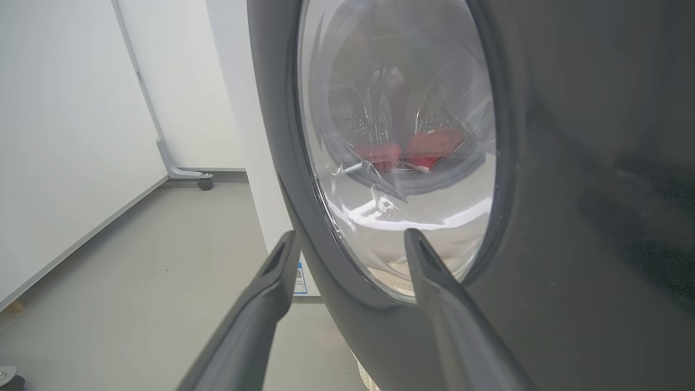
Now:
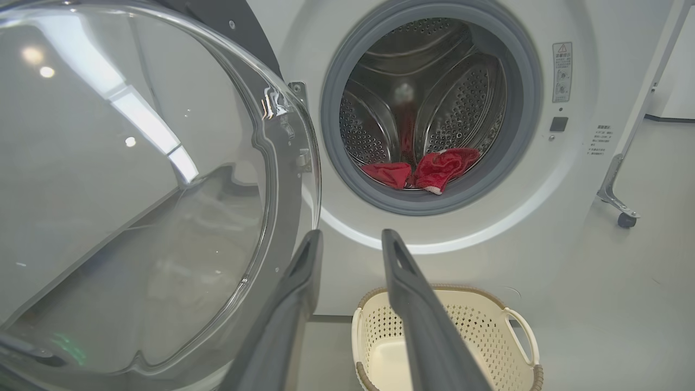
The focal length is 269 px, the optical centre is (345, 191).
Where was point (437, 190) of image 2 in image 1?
[426, 169]
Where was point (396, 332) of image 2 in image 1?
hidden
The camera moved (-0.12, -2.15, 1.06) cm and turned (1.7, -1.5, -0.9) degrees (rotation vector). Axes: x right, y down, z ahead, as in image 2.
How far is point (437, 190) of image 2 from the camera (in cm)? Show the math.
Match in image 1: (426, 169)
Lens distortion: small
With the camera's turn undone = (426, 169) rotated by (-1.7, 1.5, 0.9) degrees = (434, 178)
Disparity in y = 178 - 190 = -12 px
Pixels from centre = 178 - 191 = -13 px
Depth = (focal length * move down - pixels from centre * move ahead) / disparity = (269 * (-2.15) - (-13) * 1.06) / (-12) = (-578.35 - (-13.78)) / (-12) = -564.57 / (-12) = 47.0 cm
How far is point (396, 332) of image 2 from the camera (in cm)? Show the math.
Match in image 1: hidden, so can't triangulate
Depth ~ 53.2 cm
